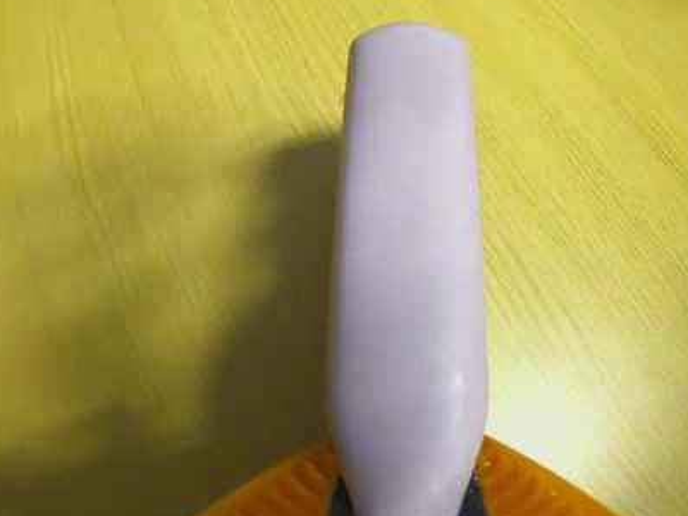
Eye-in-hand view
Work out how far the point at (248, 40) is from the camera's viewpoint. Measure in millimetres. It's 227 mm away.
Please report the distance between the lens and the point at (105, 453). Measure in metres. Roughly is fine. It's roughly 0.17 m from the lens.
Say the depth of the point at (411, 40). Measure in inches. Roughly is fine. Estimated at 5 in.
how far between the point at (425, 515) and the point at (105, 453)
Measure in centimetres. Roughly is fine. My estimate is 13 cm.
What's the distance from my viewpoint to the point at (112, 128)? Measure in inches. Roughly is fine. Depth: 8 in.
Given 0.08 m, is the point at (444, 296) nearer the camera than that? no
